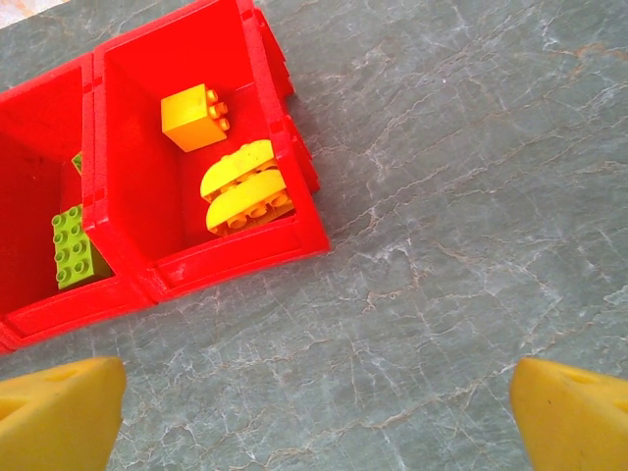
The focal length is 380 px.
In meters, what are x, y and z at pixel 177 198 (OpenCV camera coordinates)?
(-0.110, -0.026, 0.299)

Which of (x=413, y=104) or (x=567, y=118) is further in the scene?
(x=413, y=104)

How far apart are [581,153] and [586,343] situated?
11.3 centimetres

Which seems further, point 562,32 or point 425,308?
point 562,32

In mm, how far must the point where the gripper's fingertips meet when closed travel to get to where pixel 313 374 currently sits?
153

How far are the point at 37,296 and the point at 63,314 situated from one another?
60 millimetres

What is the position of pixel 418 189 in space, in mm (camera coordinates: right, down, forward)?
(67, -28, 255)

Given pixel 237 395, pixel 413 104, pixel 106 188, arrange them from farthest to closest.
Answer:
pixel 413 104
pixel 237 395
pixel 106 188

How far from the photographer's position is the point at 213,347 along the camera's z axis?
26.1 centimetres

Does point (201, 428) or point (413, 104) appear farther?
point (413, 104)

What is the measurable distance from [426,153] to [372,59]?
94 millimetres

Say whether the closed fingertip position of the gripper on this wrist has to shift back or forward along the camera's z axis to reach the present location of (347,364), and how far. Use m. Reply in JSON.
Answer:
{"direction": "forward", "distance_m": 0.140}

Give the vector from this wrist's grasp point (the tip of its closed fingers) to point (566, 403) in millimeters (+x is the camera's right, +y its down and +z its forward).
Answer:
(48, -2, -19)

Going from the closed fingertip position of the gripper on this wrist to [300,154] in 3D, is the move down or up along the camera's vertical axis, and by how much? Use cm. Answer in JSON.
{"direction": "up", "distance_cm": 7.9}

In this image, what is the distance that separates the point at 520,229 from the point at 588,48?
13.5 centimetres

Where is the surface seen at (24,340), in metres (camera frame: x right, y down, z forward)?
(-0.205, 0.076, 0.265)

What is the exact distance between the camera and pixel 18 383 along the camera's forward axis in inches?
2.99

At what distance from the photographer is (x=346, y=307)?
24.4cm

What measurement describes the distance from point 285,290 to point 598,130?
222mm

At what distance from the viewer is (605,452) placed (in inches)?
2.55

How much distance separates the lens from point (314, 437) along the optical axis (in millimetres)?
226

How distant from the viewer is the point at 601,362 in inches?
7.80

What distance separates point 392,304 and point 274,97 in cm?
14.1

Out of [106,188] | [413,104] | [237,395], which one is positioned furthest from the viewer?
[413,104]

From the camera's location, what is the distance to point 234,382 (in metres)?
0.250

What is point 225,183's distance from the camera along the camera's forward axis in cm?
25.7

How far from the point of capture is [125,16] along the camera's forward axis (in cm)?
40.4
